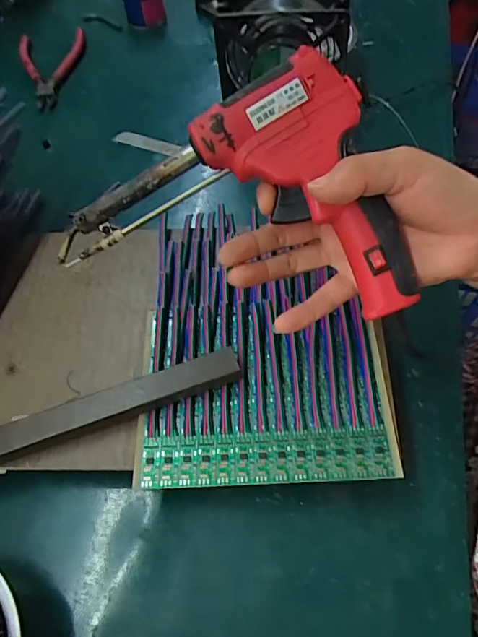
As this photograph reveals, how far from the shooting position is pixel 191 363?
31.4 cm

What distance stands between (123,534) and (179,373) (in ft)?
0.37

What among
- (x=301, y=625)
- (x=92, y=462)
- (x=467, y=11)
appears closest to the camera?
(x=301, y=625)

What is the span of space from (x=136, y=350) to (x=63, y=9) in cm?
57.6

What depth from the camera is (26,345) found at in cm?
35.2

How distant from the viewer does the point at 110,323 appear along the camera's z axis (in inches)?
14.24

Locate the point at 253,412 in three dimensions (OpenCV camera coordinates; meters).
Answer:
(0.009, 0.063, 0.315)

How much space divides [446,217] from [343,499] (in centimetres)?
18.8

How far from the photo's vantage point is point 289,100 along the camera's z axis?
0.832 ft

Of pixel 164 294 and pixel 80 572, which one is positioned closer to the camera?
pixel 80 572

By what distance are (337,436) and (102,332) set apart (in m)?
0.19

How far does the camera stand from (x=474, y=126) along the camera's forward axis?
3.902 feet

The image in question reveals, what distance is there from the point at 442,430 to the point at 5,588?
0.954ft

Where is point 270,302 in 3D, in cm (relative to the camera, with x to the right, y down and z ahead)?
(2.3, -1.2, 34.8)

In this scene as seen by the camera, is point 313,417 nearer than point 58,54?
Yes

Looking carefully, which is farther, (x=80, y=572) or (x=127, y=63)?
(x=127, y=63)

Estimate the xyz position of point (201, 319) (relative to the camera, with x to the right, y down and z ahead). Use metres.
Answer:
(-0.028, 0.001, 0.352)

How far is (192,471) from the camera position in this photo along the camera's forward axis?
0.974 ft

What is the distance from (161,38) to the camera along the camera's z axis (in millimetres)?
621

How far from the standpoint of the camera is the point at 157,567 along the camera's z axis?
0.30 m

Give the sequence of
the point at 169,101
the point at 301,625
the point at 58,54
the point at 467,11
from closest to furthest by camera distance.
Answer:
the point at 301,625, the point at 169,101, the point at 58,54, the point at 467,11

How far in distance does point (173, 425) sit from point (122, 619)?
0.388ft

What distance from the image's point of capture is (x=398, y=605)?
0.28 meters
